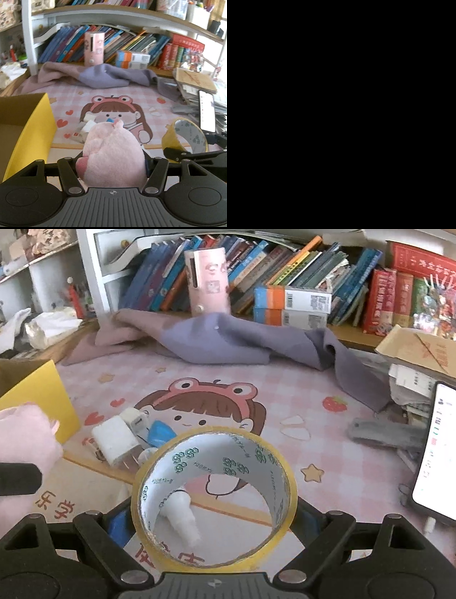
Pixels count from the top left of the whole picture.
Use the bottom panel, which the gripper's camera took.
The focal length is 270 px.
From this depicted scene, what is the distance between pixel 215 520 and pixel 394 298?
0.550 meters

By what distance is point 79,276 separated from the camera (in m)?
0.889

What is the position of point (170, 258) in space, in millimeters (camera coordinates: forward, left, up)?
(559, 132, 380)

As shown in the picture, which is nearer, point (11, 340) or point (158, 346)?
point (158, 346)

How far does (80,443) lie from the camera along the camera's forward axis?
33.6 cm

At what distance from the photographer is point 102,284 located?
57.8 centimetres

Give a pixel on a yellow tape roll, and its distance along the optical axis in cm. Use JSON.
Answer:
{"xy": [214, 447], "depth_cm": 14.3}

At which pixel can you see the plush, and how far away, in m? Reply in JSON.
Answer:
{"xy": [6, 439], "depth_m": 0.115}

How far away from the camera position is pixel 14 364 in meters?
0.344

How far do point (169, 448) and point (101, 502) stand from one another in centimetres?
18.7

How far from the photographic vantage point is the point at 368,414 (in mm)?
352

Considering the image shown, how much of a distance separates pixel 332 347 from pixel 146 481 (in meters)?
0.401

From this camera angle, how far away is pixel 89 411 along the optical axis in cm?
39.7

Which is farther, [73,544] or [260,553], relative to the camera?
[260,553]

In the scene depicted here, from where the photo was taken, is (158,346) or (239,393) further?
(158,346)

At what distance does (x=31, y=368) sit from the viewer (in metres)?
0.325

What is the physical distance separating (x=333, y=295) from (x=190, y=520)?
0.497 m

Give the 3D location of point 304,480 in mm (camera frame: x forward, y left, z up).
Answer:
(272, -82, -69)

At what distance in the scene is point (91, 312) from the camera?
0.708 metres
